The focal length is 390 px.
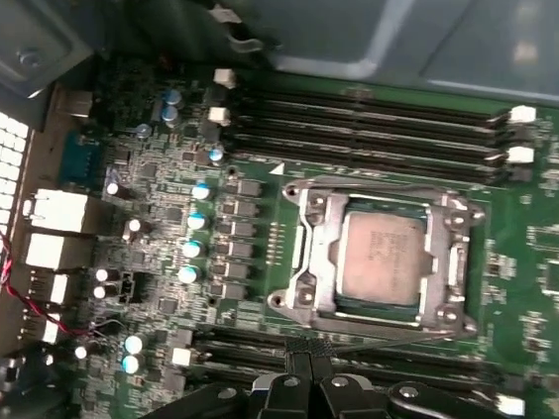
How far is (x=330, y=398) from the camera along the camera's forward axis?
4.08 inches

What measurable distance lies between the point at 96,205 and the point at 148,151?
40 mm

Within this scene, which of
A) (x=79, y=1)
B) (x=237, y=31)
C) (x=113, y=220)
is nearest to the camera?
(x=79, y=1)

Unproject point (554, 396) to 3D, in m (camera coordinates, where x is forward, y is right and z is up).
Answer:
(0.187, 0.133, -0.091)

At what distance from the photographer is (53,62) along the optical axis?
15.1 cm

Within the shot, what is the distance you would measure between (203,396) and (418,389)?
0.189 ft

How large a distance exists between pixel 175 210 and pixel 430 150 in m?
0.13

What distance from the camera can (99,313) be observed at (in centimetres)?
19.5

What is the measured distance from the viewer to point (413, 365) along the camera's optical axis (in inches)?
7.37

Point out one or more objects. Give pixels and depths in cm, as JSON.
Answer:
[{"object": "cpu cover", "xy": [315, 248], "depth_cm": 19.3}, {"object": "thin metal lever", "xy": [384, 344], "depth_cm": 19.0}, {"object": "green circuit board", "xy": [552, 268], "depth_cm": 19.5}]

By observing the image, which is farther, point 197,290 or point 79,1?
point 197,290

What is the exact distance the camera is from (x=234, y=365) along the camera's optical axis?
0.619 ft

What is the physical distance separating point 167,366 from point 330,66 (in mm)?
170

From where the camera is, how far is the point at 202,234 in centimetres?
20.0

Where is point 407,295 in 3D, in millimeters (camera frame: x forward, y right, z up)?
(188, 62, -42)

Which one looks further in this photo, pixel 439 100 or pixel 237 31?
pixel 439 100

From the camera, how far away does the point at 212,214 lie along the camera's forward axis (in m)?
0.20

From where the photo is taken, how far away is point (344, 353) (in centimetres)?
18.9
